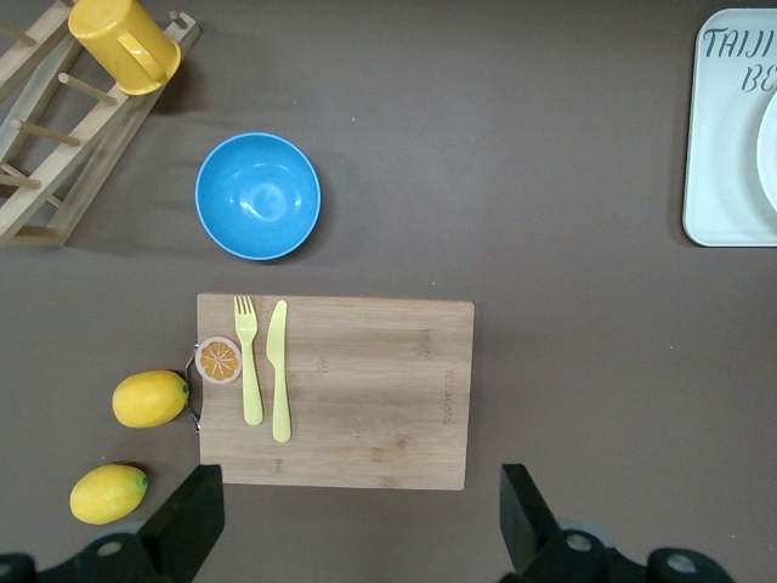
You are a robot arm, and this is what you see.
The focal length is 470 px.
Say whether the arm needs to shift left or right to align with the orange near 216,358. Use a full sentence.
To center on the orange near 216,358, the arm must translate left.
Is the separation between the cutting board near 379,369 and the tool tip below 300 mm? Return a boolean.
false
In the approach direction, what's the distance between the fingertips and the orange near 216,358? Use a full sentence.
The fingertips would come level with the orange near 216,358 after a forward move of 395 mm.
